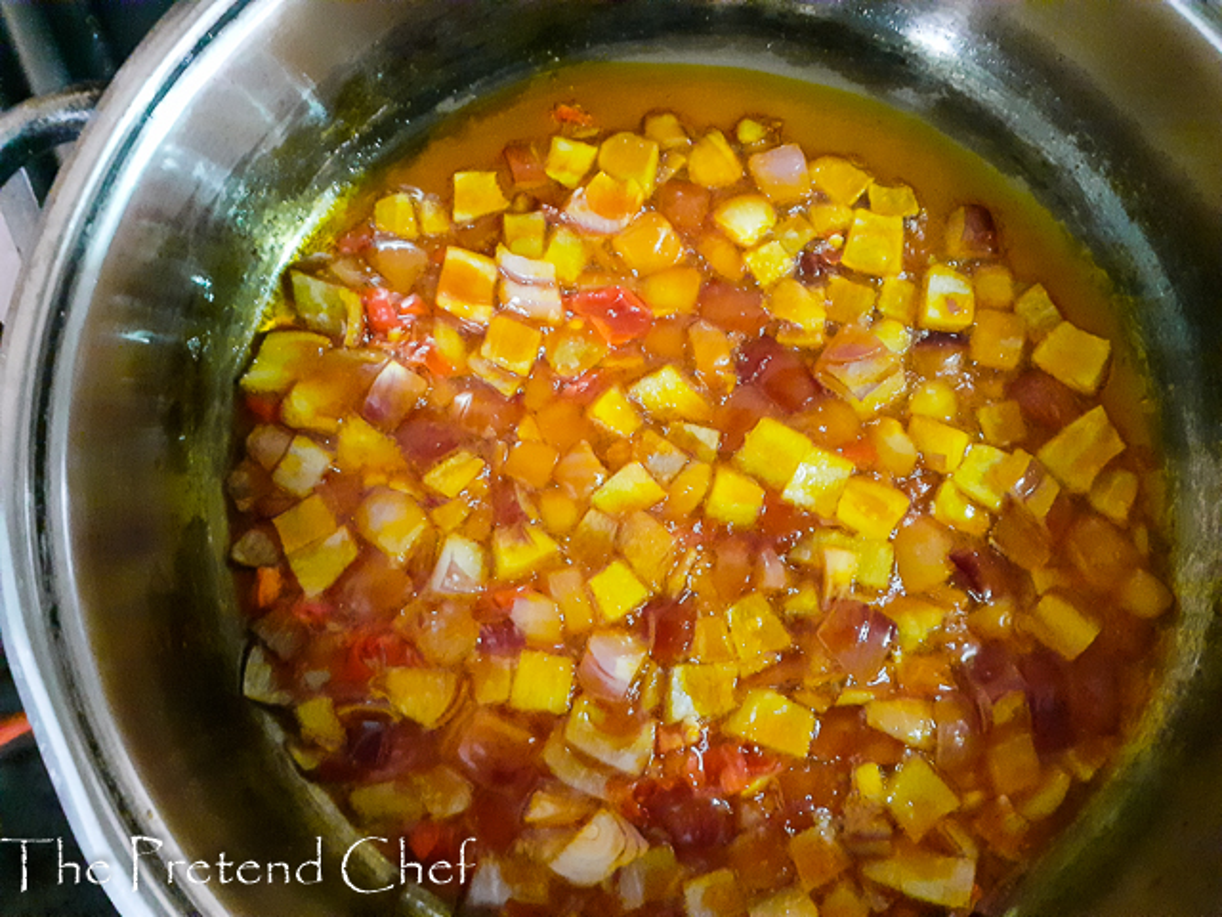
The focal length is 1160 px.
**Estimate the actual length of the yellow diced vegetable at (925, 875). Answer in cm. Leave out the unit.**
2.2

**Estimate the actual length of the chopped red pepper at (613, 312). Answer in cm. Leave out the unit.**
1.8

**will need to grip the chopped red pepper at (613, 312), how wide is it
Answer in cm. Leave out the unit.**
1.1

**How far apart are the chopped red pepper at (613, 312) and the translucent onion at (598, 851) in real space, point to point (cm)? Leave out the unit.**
10.7

